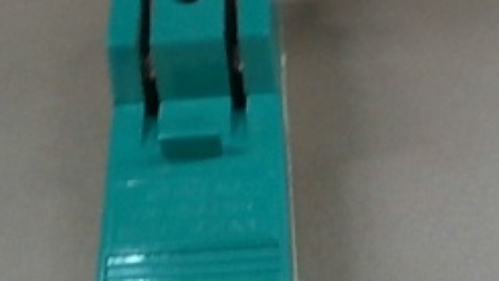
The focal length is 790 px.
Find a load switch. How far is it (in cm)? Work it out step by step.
Location: (196, 182)
Edges: (109, 147), (288, 140)
Size in the image = sqrt((288 - 109)^2 + (147 - 140)^2) = 179 px
Real size ≈ 4.4 cm
Depth = focal length * real size / size in the image = 790 * 4.4 / 179 = 19.4 cm
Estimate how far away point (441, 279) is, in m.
0.200
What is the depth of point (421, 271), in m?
0.202
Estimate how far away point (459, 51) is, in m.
0.246
